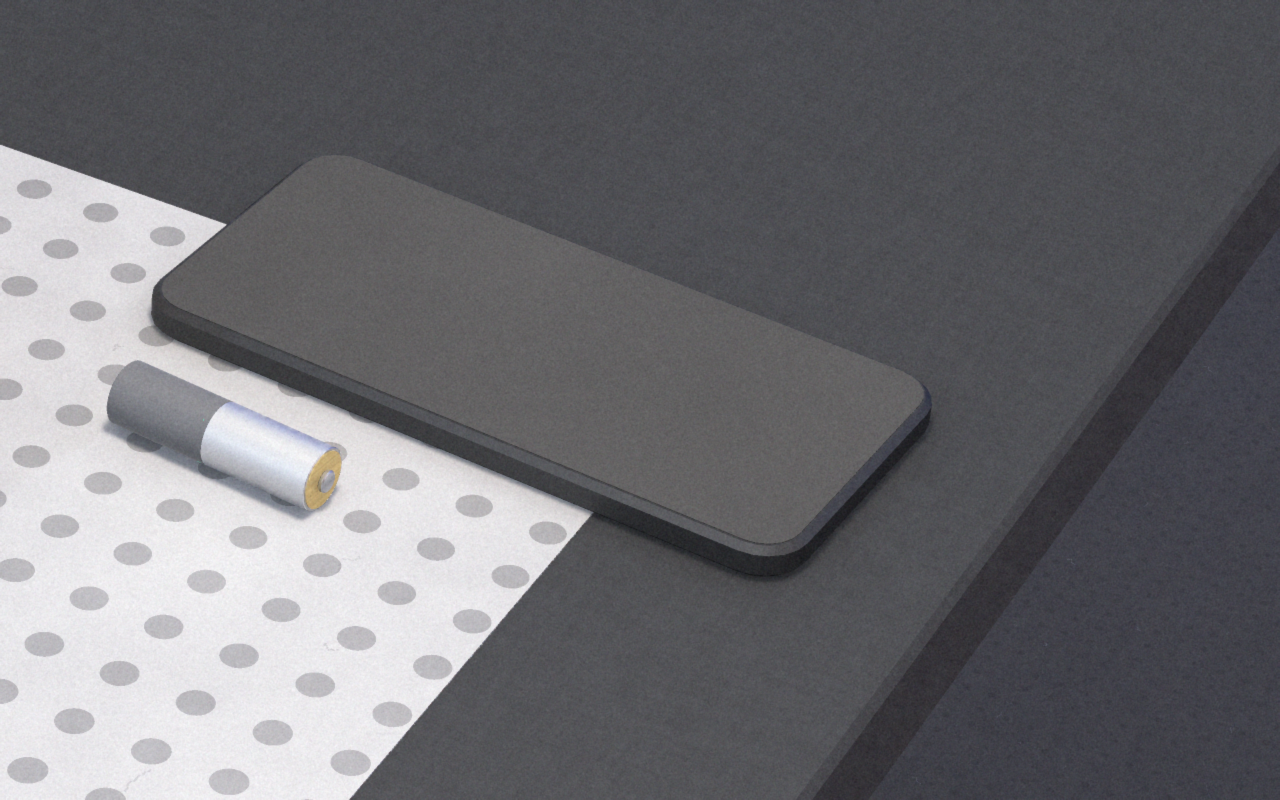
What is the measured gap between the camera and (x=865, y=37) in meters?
1.170

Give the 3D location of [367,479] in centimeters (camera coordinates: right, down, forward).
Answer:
(-5.7, 1.7, 100.8)

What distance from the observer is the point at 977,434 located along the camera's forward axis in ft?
3.416

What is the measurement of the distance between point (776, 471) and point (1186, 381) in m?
1.645

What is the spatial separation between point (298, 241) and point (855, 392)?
0.128 m

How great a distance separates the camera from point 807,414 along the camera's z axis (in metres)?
1.027

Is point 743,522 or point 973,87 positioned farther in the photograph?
point 973,87

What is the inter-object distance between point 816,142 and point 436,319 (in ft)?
0.423

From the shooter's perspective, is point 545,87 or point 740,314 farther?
point 545,87

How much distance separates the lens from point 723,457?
3.318ft

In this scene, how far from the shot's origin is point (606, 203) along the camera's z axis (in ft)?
3.612

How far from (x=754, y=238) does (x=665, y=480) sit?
0.108 m

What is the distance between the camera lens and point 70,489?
0.996 metres

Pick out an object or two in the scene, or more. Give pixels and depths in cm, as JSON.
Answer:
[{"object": "phone", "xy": [547, 362], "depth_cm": 103.3}]

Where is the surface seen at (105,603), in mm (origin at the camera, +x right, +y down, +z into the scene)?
(-107, 41, 967)

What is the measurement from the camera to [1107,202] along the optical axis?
1120 mm

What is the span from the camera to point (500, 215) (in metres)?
1.077

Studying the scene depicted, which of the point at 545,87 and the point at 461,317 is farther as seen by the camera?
the point at 545,87
